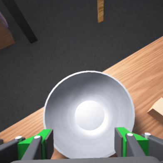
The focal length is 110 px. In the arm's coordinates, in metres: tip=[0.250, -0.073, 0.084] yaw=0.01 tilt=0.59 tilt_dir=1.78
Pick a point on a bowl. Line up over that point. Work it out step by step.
Bowl: at (87, 114)
Going straight down, the gripper lands at: (91, 142)
Offset right in the picture ≈ -0.005 m
Offset up in the picture ≈ 0.052 m
Picture right, in the arm's axes = (cos(yaw), sin(yaw)) = (cos(0.01), sin(0.01)) = (1.000, 0.010)
Picture up, in the arm's axes = (-sin(yaw), cos(yaw)) = (-0.010, 1.000)
Move = offset right × picture right + offset up × picture up = -0.005 × (1.000, 0.010) + 0.052 × (-0.010, 1.000) = (-0.006, 0.052) m
New position = tip + move = (0.250, -0.073) + (-0.006, 0.052) = (0.244, -0.021) m
Length of the move = √((-0.006)² + 0.052²) = 0.052 m
Lined up before the move (within 0.02 m)? 0.052 ≥ 0.02, so no
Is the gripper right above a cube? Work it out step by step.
Cube: at (162, 110)
Going straight down, the gripper lands at: (91, 142)
Offset right in the picture ≈ 0.127 m
Offset up in the picture ≈ 0.045 m
Picture right, in the arm's axes = (cos(yaw), sin(yaw)) = (cos(0.01), sin(0.01)) = (1.000, 0.010)
Picture up, in the arm's axes = (-sin(yaw), cos(yaw)) = (-0.010, 1.000)
Move = offset right × picture right + offset up × picture up = 0.127 × (1.000, 0.010) + 0.045 × (-0.010, 1.000) = (0.127, 0.046) m
New position = tip + move = (0.250, -0.073) + (0.127, 0.046) = (0.377, -0.027) m
Length of the move = √(0.127² + 0.046²) = 0.135 m
Lined up (within 0.02 m)? 0.135 ≥ 0.02, so no
